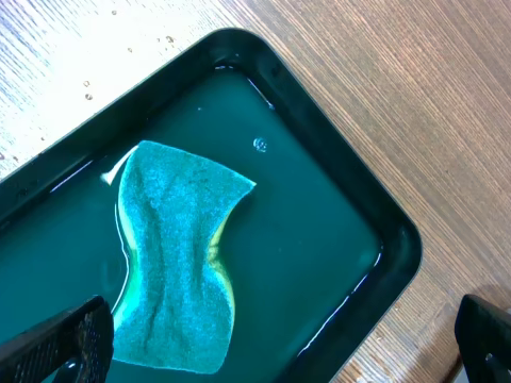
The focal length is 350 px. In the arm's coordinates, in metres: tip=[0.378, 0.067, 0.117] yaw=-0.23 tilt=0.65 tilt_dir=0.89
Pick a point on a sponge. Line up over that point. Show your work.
Sponge: pixel (179, 255)
Spot straight below the gripper: (226, 275)
Offset right in the image ≈ -0.025 m
Offset up in the image ≈ 0.012 m
Image right, in the arm's axes = (cos(yaw), sin(yaw)) = (cos(-0.23), sin(-0.23)) = (0.974, -0.228)
Image up, in the arm's axes = (-sin(yaw), cos(yaw)) = (0.228, 0.974)
Move = offset right * image right + offset up * image up = -0.025 * (0.974, -0.228) + 0.012 * (0.228, 0.974) = (-0.022, 0.017) m
Goal = tip + move = (0.378, 0.067) + (-0.022, 0.017) = (0.356, 0.084) m
Length of the move = sqrt((-0.022)^2 + 0.017^2) = 0.028 m
Lined up already (within 0.02 m)? 0.028 >= 0.02, so no
